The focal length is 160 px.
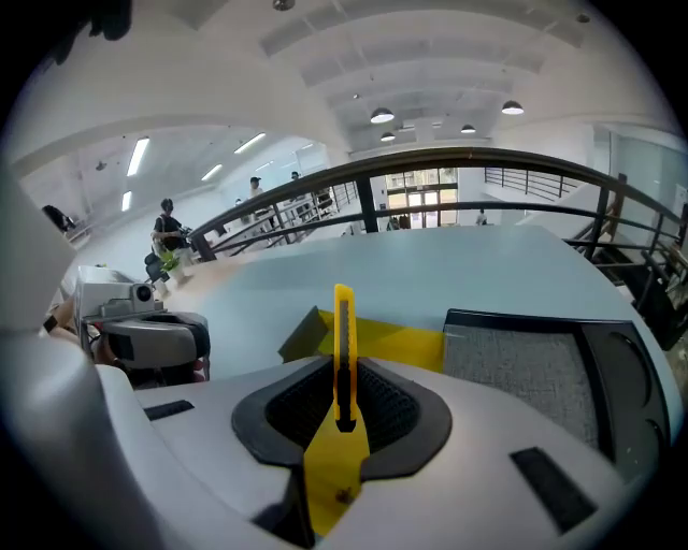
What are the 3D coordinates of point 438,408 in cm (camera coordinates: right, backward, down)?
(3.5, -4.5, 4.9)

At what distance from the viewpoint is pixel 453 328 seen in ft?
0.434

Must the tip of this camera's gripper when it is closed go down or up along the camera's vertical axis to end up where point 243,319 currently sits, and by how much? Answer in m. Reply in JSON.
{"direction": "down", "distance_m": 0.044}

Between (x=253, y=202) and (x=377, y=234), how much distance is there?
70.8cm

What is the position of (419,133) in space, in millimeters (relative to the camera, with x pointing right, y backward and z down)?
(2539, -4045, -4769)

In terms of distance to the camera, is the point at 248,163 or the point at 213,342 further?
the point at 248,163

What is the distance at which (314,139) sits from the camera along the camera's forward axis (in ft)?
11.561

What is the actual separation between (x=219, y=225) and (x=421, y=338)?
1.323m

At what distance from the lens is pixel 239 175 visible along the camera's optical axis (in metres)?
4.126

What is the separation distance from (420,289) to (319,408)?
25.1 cm

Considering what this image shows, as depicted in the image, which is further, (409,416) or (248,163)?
(248,163)

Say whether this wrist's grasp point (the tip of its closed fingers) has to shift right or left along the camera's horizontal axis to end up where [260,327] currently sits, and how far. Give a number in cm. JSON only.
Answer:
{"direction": "left", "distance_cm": 15.8}

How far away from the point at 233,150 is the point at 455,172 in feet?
23.962

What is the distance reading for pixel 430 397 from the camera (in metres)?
0.052

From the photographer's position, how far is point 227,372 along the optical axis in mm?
216

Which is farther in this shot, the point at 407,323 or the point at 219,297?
the point at 219,297

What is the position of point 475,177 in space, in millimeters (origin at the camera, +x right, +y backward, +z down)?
(4564, -4144, -3427)

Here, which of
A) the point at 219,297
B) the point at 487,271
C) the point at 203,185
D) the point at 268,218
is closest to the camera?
the point at 487,271

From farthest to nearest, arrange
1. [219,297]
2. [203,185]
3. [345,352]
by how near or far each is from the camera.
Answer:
[203,185] → [219,297] → [345,352]

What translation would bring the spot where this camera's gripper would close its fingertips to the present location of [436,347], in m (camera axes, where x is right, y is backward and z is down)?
(0.109, -0.049, 0.025)

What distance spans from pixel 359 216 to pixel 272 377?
0.740m

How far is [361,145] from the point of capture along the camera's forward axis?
466.3cm

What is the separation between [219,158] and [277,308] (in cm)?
595.7

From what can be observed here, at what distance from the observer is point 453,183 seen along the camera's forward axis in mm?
4671

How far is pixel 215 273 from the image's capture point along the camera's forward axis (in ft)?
2.264

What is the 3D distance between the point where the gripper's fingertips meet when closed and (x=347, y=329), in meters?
0.019

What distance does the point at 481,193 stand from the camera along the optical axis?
421.0 centimetres
